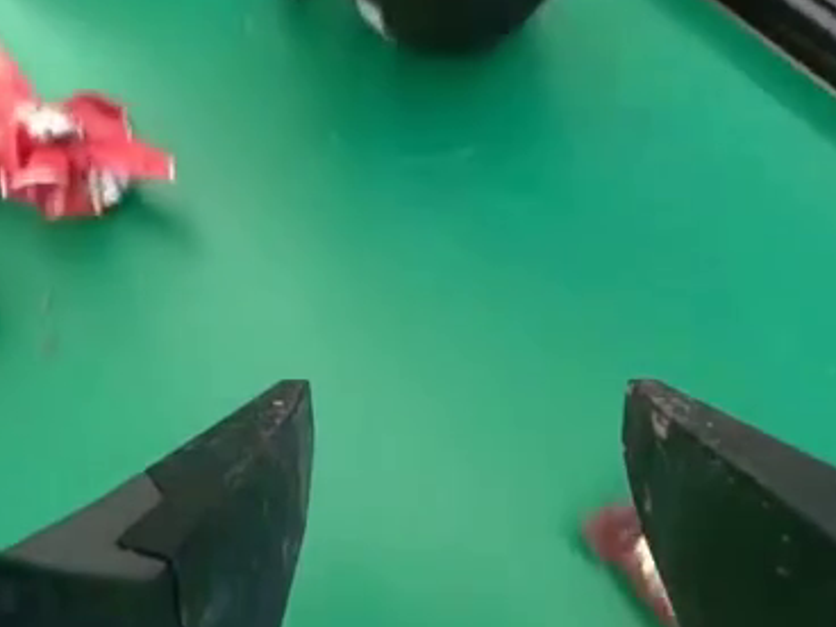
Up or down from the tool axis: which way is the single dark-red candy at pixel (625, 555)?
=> down
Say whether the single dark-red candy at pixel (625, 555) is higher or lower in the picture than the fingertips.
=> lower
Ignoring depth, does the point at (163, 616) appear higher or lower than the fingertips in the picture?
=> lower
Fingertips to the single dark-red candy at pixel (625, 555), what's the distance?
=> approx. 12.9 cm
